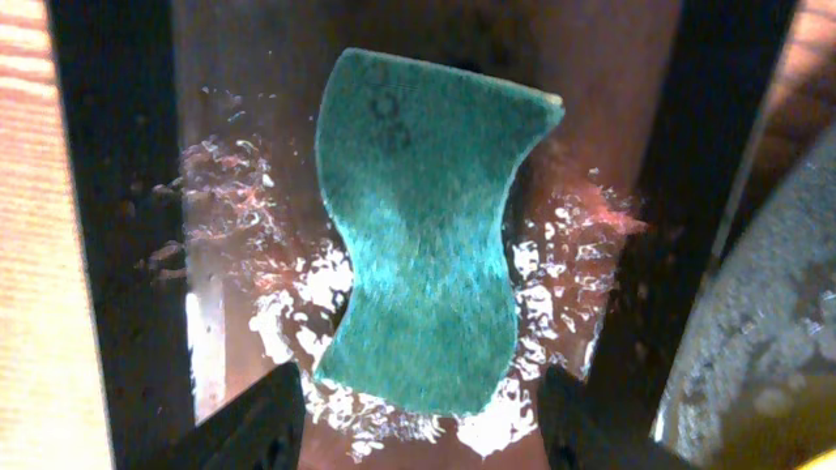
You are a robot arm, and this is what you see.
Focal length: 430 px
What's the approach distance from the fingertips to the green sponge at column 425, row 235? In cm, please. Don't use digits.
Six centimetres
